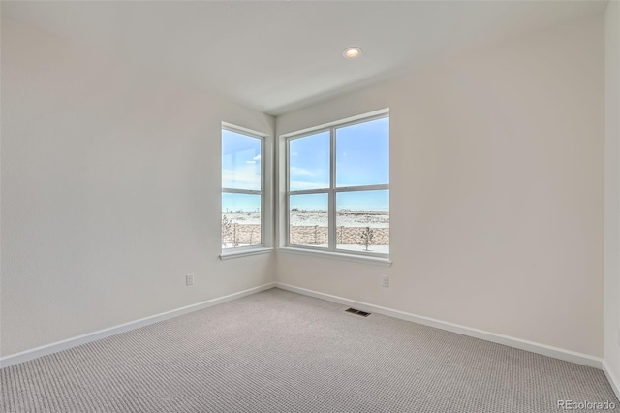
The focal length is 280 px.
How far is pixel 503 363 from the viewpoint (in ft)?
6.70

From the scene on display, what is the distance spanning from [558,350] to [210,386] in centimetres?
250

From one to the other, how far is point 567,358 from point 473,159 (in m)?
1.64

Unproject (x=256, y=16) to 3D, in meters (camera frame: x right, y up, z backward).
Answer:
(-0.38, 1.34, -1.99)

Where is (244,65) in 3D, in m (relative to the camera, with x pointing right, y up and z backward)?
(-0.62, 1.33, -2.65)

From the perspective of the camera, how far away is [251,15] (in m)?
1.97

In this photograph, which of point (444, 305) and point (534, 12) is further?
point (444, 305)

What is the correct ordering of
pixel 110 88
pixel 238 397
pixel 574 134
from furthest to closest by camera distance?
1. pixel 110 88
2. pixel 574 134
3. pixel 238 397

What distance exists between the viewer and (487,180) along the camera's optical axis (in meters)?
2.40

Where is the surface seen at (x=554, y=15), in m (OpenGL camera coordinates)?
(1.73, 1.35, -1.99)

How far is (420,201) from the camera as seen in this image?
277 centimetres

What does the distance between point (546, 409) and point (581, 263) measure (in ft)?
3.50

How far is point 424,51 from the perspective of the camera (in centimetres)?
244

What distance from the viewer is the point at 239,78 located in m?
2.91

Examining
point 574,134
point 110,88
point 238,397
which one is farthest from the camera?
point 110,88

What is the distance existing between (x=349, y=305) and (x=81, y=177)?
9.50 ft

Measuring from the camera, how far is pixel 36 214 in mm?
2137

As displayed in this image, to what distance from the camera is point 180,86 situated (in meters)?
3.02

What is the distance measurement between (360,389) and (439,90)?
258cm

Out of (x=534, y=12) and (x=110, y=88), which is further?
(x=110, y=88)

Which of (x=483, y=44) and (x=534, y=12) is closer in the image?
(x=534, y=12)

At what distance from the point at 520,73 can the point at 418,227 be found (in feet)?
4.95

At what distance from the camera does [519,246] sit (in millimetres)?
2260
